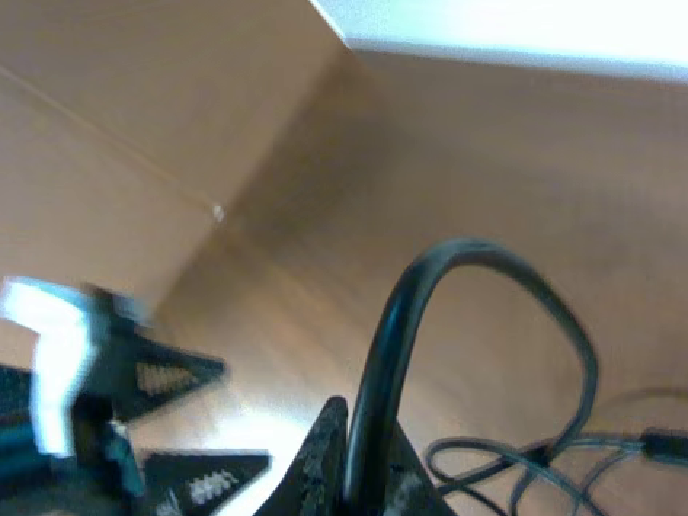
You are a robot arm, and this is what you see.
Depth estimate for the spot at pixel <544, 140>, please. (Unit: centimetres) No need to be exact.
54 centimetres
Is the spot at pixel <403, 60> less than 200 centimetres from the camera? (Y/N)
Y
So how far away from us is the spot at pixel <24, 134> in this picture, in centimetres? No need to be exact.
71 centimetres
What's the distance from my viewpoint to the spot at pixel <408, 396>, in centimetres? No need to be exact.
50 centimetres
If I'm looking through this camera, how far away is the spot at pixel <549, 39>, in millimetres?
564 millimetres
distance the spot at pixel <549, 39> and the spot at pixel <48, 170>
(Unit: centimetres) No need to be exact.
74 centimetres
